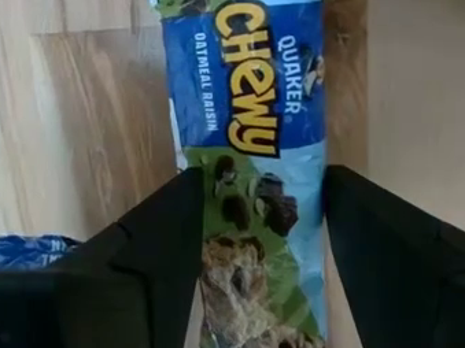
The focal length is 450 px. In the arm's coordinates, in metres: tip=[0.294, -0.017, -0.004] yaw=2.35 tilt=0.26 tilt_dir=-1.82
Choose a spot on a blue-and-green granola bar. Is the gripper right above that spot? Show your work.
Blue-and-green granola bar: pixel (244, 107)
Spot straight below the gripper: (268, 188)
Gap right in the picture ≈ -0.004 m
Gap up in the picture ≈ 0.022 m
Picture right, in the arm's axes = (cos(yaw), sin(yaw)) = (cos(2.35), sin(2.35)) = (-0.703, 0.711)
Picture up, in the arm's axes = (-sin(yaw), cos(yaw)) = (-0.711, -0.703)
Move = gap right · picture right + gap up · picture up = -0.004 · (-0.703, 0.711) + 0.022 · (-0.711, -0.703) = (-0.013, -0.018) m
Goal = tip + move = (0.294, -0.017) + (-0.013, -0.018) = (0.281, -0.035) m
Distance to move = √((-0.013)² + (-0.018)²) = 0.022 m
Lined up (within 0.02 m)? 0.022 ≥ 0.02, so no
